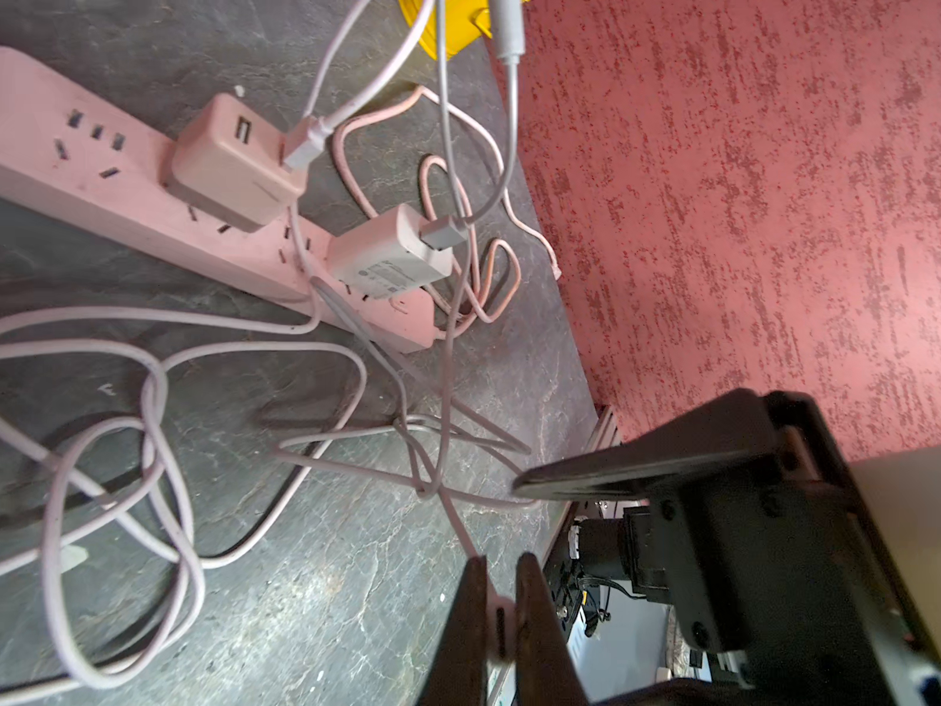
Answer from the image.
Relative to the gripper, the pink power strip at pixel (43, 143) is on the left.
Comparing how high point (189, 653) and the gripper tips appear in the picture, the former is lower.
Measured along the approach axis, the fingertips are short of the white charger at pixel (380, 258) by 15.7 centimetres.
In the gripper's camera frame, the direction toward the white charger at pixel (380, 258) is up.
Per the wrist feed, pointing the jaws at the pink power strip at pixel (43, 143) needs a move up.
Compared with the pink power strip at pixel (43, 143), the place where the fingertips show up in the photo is lower.
